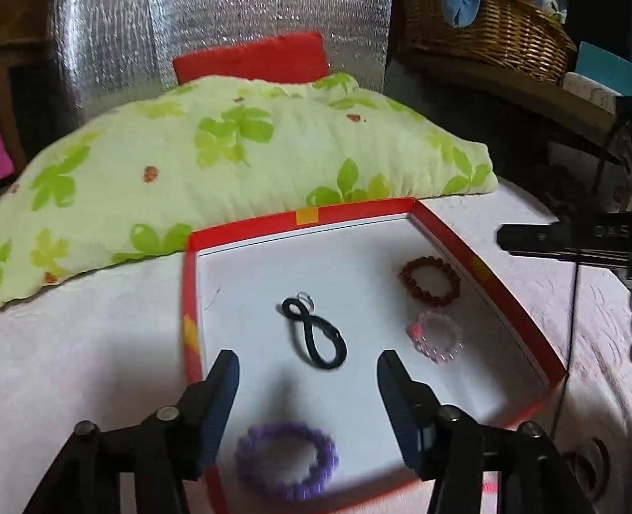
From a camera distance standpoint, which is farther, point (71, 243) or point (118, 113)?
point (118, 113)

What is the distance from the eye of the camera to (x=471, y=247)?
1.090 ft

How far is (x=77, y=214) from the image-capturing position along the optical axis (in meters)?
0.241

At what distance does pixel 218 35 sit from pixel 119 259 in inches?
27.87

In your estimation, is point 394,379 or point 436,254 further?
point 436,254

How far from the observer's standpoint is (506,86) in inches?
18.55

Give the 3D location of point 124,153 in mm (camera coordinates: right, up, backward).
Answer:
(-215, 123, -271)

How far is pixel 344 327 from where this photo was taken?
0.229 meters

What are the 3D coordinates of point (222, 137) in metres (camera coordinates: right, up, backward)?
(-0.105, 0.137, -0.307)

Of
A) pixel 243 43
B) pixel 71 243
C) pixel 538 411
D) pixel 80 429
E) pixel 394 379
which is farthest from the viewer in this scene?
pixel 243 43

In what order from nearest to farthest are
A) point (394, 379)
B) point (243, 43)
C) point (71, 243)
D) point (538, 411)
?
point (394, 379) → point (538, 411) → point (71, 243) → point (243, 43)

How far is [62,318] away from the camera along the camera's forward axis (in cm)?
22.0

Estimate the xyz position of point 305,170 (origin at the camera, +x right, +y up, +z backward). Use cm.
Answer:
(-1.1, 9.7, -32.5)

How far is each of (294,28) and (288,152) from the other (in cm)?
63.7

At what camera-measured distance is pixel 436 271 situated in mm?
282

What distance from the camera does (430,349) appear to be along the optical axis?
21.1 centimetres

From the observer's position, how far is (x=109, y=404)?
0.163 m

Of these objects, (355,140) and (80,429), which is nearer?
(80,429)

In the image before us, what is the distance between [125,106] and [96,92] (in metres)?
0.463

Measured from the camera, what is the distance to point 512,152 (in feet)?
2.476

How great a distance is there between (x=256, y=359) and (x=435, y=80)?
3.524ft

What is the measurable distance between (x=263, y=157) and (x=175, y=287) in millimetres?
168

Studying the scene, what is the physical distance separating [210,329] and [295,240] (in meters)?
0.132
